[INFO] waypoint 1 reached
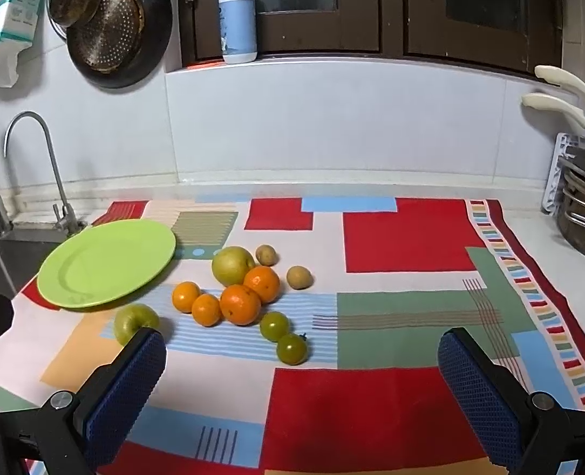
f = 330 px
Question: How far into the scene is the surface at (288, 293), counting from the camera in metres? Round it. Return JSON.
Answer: {"estimate_m": 0.38}

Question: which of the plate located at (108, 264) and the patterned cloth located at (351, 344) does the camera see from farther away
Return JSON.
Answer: {"estimate": "plate"}

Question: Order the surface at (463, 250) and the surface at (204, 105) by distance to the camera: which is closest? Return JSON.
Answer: {"estimate": "surface at (463, 250)"}

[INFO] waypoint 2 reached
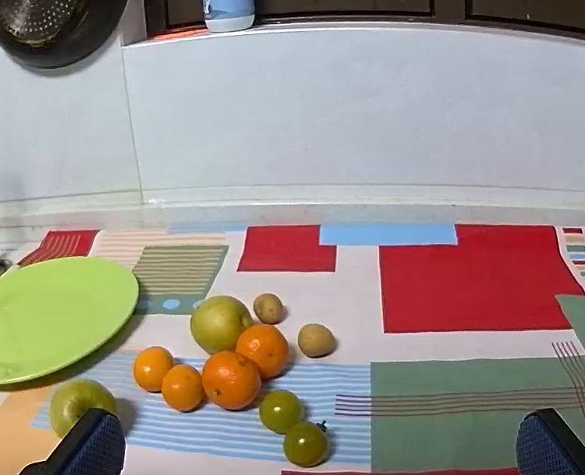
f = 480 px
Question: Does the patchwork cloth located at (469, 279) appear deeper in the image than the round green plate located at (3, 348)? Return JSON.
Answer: {"estimate": true}

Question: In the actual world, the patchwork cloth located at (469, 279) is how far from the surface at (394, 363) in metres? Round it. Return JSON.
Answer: {"estimate_m": 0.15}

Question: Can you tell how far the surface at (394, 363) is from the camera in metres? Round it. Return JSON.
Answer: {"estimate_m": 0.36}

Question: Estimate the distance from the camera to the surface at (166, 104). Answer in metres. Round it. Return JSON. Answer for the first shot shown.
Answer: {"estimate_m": 0.52}

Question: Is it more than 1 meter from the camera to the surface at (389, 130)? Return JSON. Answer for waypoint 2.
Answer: {"estimate": false}

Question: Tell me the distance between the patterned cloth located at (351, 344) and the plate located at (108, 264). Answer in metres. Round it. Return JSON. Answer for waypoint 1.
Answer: {"estimate_m": 0.35}

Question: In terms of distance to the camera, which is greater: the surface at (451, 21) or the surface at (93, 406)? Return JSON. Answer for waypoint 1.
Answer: {"estimate": "surface at (451, 21)"}

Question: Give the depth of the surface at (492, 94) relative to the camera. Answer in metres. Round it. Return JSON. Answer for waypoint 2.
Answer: {"estimate_m": 0.50}

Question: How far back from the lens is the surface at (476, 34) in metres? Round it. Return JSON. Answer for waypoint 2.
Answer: {"estimate_m": 0.48}

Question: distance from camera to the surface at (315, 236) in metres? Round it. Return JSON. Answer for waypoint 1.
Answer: {"estimate_m": 0.49}

